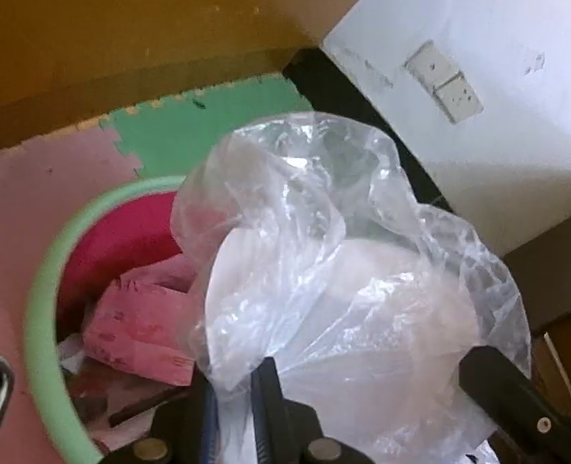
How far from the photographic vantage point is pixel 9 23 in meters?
0.270

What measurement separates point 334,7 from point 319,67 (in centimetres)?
21.1

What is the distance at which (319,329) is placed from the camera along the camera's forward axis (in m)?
0.148

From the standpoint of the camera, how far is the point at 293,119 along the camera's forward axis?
6.18 inches

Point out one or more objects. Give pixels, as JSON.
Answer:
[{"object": "clear plastic bag", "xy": [349, 288]}]

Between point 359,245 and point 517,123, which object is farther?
point 517,123

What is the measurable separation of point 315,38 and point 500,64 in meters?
0.412

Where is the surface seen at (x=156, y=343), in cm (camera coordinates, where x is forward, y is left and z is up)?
(29.1, 9.6, -8.3)

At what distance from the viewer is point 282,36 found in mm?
737

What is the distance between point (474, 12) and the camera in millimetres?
724

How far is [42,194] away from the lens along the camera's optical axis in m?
0.470

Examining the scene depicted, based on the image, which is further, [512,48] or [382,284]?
[512,48]

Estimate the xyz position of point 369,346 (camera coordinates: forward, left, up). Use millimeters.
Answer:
(149, -32, -42)

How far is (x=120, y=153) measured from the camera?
58.2 cm

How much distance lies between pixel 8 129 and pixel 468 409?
0.549 meters

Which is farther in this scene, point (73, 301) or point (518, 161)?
point (518, 161)

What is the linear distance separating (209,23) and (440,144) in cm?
59.1

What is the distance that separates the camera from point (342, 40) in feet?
2.954
